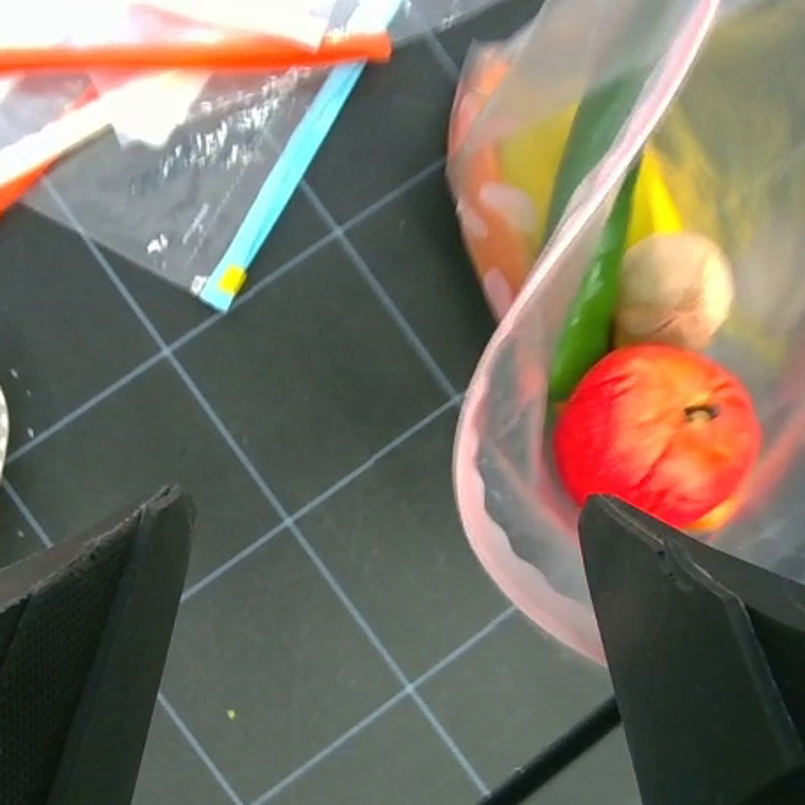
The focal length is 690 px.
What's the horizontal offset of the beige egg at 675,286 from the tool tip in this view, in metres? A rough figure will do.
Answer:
That's 0.11m right.
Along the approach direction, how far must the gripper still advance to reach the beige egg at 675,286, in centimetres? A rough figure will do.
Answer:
Approx. 13cm.
